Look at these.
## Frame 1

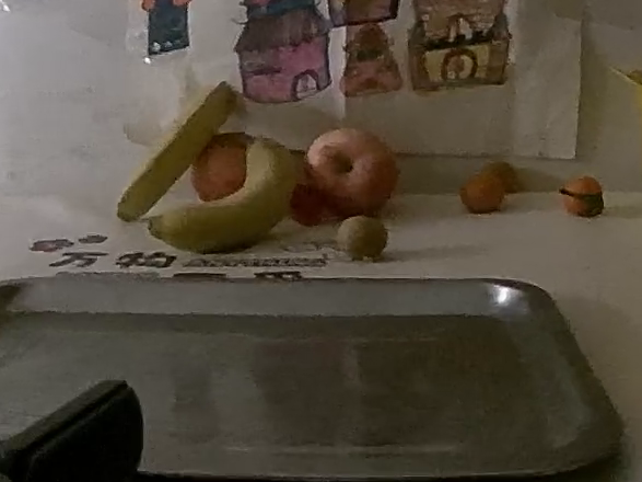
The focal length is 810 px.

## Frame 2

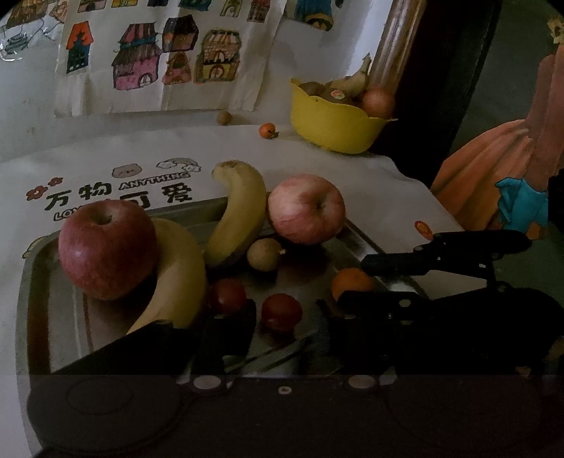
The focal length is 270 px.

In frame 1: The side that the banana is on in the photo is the left.
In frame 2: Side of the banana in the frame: left.
